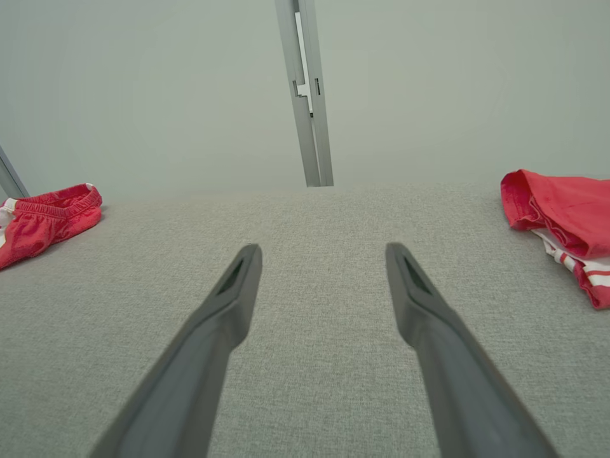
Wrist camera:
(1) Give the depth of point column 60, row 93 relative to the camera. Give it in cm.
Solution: 86.8 centimetres
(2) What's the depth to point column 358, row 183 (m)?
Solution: 0.809 metres
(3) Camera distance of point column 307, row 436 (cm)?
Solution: 18.8 centimetres
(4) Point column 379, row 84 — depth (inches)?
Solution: 26.8 inches
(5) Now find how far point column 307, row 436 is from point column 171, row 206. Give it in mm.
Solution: 424 millimetres
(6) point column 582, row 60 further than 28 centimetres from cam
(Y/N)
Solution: Y
